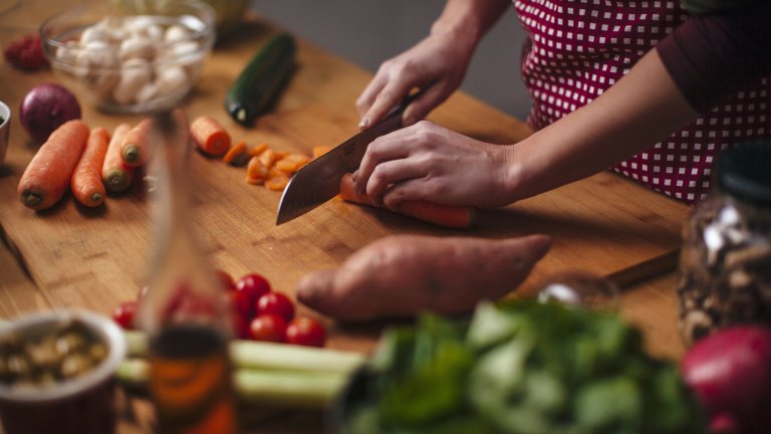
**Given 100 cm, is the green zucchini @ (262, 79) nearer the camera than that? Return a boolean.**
False

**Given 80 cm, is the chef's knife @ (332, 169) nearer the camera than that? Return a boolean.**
False

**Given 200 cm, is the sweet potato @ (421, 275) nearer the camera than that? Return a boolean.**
True

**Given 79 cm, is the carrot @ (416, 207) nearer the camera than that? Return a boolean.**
False

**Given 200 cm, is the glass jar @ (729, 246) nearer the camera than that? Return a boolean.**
True

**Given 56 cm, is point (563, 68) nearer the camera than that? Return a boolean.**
False

